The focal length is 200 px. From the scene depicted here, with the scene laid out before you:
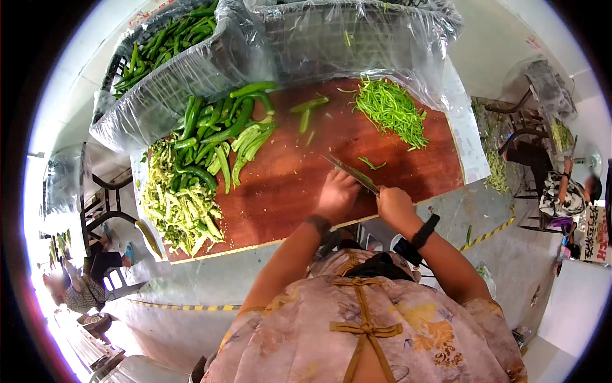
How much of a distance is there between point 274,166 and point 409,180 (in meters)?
0.361

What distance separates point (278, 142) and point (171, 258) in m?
0.489

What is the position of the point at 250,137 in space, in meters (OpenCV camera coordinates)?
(-0.180, -0.162, 0.443)

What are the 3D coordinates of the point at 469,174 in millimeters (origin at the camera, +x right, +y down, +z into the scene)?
(496, -96, 525)

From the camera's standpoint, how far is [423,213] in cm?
128.1

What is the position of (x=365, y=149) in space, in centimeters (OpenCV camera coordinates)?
(11.1, -13.9, 49.4)

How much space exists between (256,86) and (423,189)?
542 millimetres

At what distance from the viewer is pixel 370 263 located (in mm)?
367

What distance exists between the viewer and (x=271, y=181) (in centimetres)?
47.6

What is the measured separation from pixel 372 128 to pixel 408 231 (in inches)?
11.44

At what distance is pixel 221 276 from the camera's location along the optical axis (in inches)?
46.16

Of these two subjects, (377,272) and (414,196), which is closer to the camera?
(377,272)

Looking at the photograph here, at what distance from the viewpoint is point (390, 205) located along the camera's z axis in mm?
381

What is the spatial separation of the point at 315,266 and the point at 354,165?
10.52 inches

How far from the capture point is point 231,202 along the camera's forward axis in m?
0.470

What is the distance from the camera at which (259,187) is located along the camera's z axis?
47.6cm

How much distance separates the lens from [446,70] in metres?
0.494

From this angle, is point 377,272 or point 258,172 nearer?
point 377,272

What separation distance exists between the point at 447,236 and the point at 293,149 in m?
1.504

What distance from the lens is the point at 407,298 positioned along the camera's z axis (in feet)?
0.711
